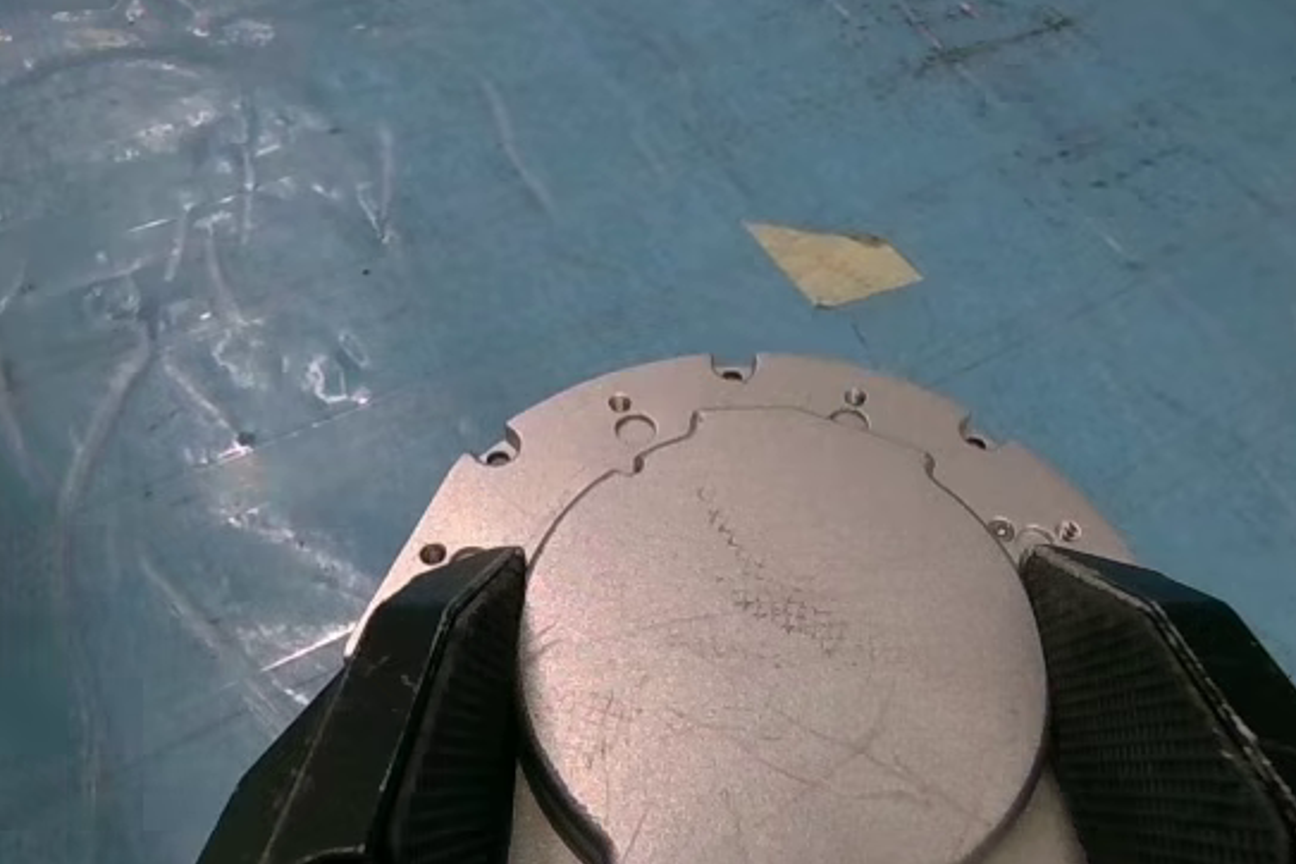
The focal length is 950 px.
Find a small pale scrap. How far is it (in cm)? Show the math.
Location: (838, 270)
Opposite edges: (777, 263), (920, 279)
Span in the image = sqrt((920 - 777)^2 + (279 - 263)^2) = 144 px
Physical span ≈ 2.9 cm
Depth = focal length * physical span / span in the image = 950 * 2.9 / 144 = 19.1 cm
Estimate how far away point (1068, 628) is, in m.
0.092
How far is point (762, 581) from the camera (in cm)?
9.9
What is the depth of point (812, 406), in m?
0.122
